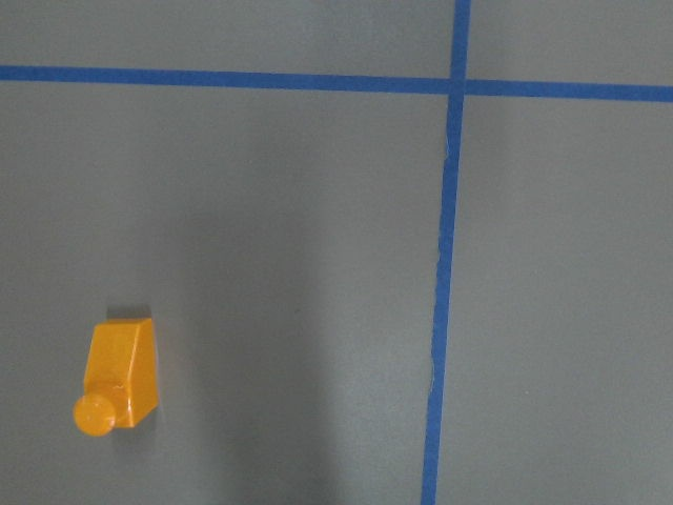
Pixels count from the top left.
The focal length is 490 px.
need distance point (473, 152) to point (358, 295)
[a] 12.4 centimeters [b] 6.6 centimeters
Answer: [a]
need distance point (274, 485) to point (591, 22)
[a] 38.4 centimeters [b] 13.5 centimeters [c] 64.7 centimeters [d] 22.8 centimeters
Answer: [a]
need distance point (8, 392) to point (575, 61)
[a] 23.9 centimeters [b] 45.8 centimeters
Answer: [b]
Range to point (591, 22)?
[a] 89.0 centimeters [b] 52.9 centimeters [c] 18.7 centimeters [d] 31.4 centimeters
Answer: [d]
